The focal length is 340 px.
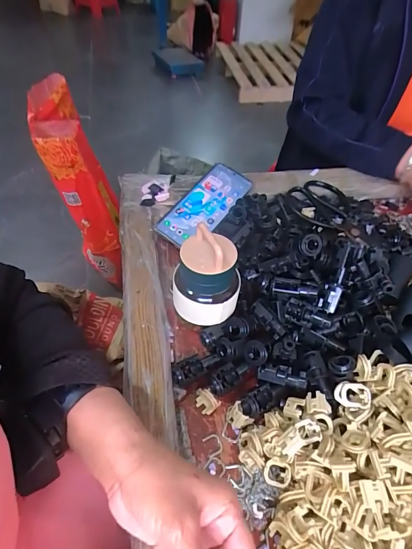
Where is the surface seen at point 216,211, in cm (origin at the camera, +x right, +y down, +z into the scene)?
(1.7, -9.7, 52.2)

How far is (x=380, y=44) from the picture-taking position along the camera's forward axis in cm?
54.6

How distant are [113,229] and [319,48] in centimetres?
72.3

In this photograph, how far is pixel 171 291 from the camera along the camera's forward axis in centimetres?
45.4

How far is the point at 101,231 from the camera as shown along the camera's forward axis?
1.032m

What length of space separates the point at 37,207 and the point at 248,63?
1815 mm

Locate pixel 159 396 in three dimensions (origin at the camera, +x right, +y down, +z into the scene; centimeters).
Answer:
(-4.9, 12.6, 35.1)

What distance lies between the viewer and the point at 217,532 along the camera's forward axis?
0.698ft

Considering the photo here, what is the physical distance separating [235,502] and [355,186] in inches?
20.16

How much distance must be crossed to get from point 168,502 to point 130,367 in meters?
0.180

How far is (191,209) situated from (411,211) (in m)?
0.383

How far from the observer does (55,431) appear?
0.256 meters

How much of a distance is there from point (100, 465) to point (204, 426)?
0.144 meters

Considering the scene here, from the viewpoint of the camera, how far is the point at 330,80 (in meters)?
0.606

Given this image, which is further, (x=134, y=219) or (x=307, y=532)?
(x=134, y=219)

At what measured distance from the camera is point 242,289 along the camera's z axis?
459 mm

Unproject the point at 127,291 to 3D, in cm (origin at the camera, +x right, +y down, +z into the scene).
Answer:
(-10.2, 2.1, 44.1)

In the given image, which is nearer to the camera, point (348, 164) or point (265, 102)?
point (348, 164)

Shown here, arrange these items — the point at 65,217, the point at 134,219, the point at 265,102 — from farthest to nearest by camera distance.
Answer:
the point at 265,102
the point at 65,217
the point at 134,219

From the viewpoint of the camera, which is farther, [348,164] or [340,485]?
[348,164]

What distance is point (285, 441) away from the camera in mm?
309

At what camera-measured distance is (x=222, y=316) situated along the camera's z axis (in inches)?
15.58

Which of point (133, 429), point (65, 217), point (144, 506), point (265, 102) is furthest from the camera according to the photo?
point (265, 102)
